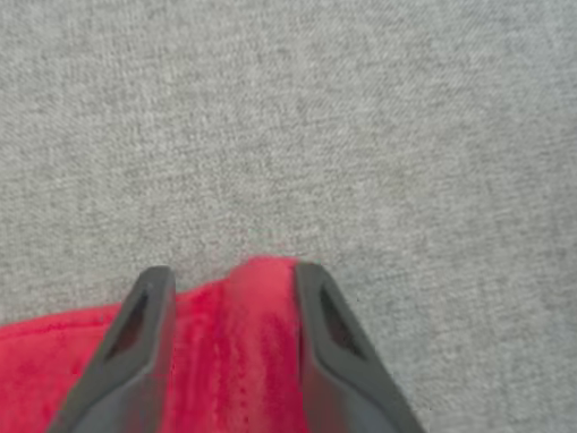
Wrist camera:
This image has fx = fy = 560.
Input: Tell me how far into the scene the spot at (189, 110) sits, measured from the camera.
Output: 4.6 in
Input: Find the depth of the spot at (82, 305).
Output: 4.1 in
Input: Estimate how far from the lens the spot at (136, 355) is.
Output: 3.2 in
